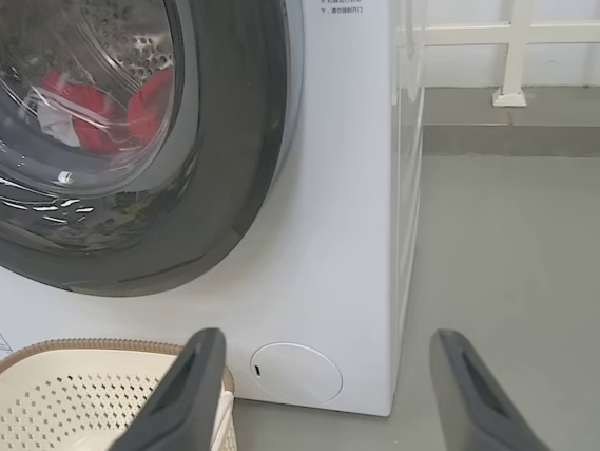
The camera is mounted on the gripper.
> When you look at this picture and think about how far things are from the camera, which would you say is nearer, pixel x=371, y=27 or pixel x=521, y=99?
It's pixel x=371, y=27.
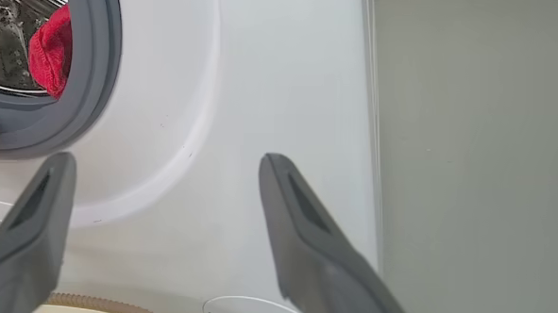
> When you look at this picture and think about how far things are from the camera, which would you say is nearer, pixel x=333, y=246 or pixel x=545, y=195?
It's pixel x=333, y=246.
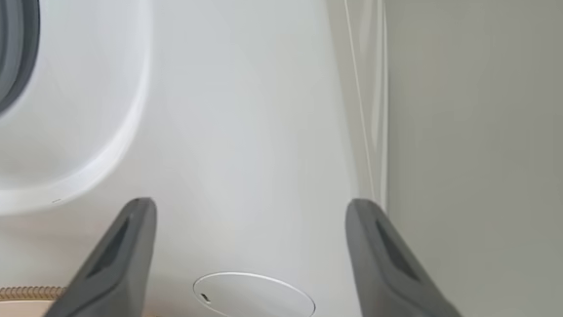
> When you look at this picture and think about how far things are from the camera, which would you say is nearer, pixel x=175, y=41 or pixel x=177, y=150?
It's pixel x=175, y=41.
